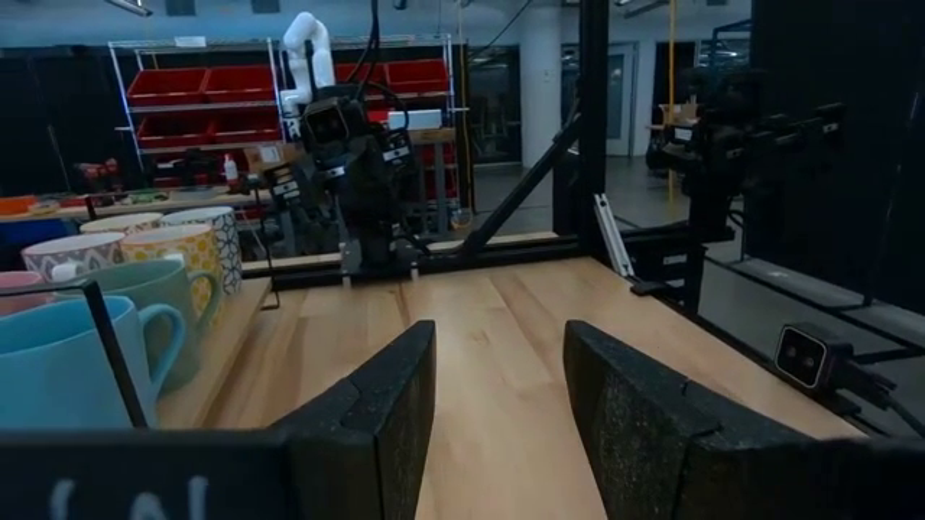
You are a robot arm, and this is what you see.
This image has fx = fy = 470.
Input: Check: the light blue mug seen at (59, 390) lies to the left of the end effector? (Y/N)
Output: Y
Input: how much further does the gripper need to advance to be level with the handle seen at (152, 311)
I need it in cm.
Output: Something like 20.8 cm.
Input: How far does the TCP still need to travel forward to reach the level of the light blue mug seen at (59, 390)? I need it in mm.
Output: 128 mm from the fingertips.
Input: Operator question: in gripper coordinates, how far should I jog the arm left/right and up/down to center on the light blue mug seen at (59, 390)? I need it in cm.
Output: Move 24.4 cm left and 10.3 cm down.
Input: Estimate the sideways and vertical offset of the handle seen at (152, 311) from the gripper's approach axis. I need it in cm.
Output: Shift 23.9 cm left and 9.1 cm down.
